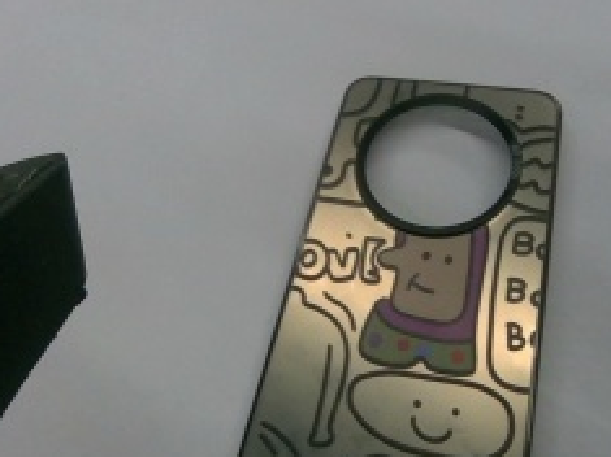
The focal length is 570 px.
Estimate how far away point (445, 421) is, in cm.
15.4
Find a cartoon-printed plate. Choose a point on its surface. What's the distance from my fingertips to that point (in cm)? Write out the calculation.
Where the fingertips would meet: at (363, 214), depth ≈ 11.2 cm
Cartoon-printed plate: at (393, 408), depth ≈ 15.9 cm
Ahead = object depth − fingertip depth = 15.9 − 11.2 = 4.7 cm
Right of the fingertips ≈ 1.2 cm
Down from the fingertips ≈ 5.8 cm
Total distance = √(ahead² + right² + down²) = √(4.7² + 1.2² + 5.8²) = 7.6 cm
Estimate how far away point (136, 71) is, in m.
0.259
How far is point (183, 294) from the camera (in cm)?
20.0
